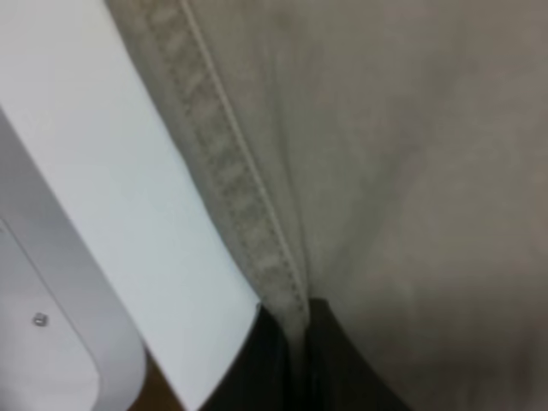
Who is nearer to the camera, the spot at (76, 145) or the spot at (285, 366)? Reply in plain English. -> The spot at (285, 366).
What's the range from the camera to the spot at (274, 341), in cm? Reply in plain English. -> Somewhere near 9.6 centimeters.
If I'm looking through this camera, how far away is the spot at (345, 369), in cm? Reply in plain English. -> About 8.6 centimeters.
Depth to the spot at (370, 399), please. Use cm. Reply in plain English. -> The camera is 7.7 centimeters from the spot at (370, 399).
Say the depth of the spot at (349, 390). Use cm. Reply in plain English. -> About 8.0 centimeters from the camera.
